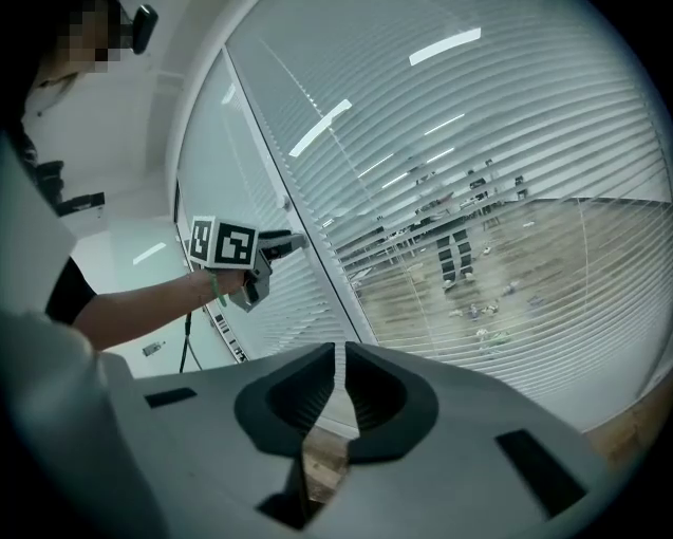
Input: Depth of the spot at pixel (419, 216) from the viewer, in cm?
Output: 25.3 cm
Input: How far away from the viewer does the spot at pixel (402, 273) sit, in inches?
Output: 11.9 in
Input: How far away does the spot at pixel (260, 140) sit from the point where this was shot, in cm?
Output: 34.5 cm
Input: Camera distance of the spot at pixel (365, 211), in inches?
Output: 11.9 in
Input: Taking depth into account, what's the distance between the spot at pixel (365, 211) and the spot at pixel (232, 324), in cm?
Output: 119.1 cm
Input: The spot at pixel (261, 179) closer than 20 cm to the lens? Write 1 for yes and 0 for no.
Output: 0
